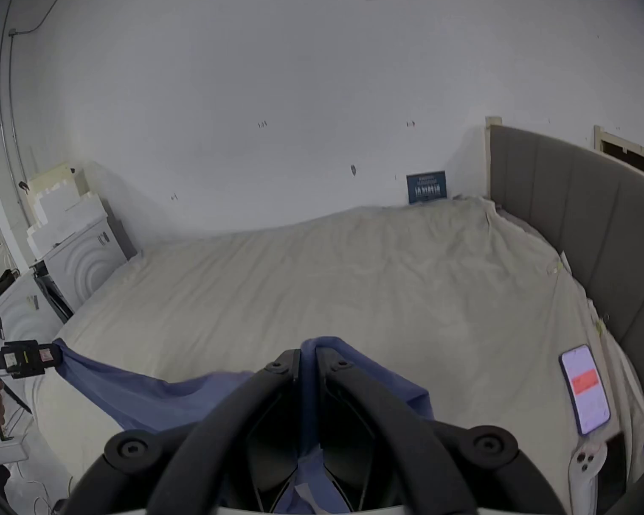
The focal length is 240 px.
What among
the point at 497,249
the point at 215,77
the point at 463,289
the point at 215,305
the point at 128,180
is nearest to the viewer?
the point at 463,289

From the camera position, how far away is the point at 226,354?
496mm

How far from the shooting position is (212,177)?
106.4 cm

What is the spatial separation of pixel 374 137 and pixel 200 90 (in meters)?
0.816

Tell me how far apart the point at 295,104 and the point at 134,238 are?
1418 mm

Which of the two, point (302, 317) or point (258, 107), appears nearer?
point (302, 317)

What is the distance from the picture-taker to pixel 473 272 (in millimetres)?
517

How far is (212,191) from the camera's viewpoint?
43.65 inches

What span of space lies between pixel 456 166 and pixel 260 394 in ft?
3.625

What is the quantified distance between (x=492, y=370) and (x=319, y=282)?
465 mm

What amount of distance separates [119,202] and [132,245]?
340 millimetres

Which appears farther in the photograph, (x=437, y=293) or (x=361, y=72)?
(x=361, y=72)

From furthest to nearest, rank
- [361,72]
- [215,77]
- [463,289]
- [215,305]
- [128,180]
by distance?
1. [128,180]
2. [215,77]
3. [361,72]
4. [215,305]
5. [463,289]

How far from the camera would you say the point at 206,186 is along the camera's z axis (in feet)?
3.591

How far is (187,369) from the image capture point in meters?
0.469

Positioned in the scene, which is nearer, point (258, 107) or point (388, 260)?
point (388, 260)

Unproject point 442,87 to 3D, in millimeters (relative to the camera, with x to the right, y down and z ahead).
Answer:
(489, -665, 722)

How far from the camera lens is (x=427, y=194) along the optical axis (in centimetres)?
97.6

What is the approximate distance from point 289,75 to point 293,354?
103.5cm

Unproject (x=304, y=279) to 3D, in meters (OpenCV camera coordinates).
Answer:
(-0.049, 0.062, 0.679)

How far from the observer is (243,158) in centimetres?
99.7

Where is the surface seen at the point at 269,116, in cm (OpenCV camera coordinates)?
(-21.6, -59.1, 88.5)

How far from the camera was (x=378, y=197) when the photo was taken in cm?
101.9
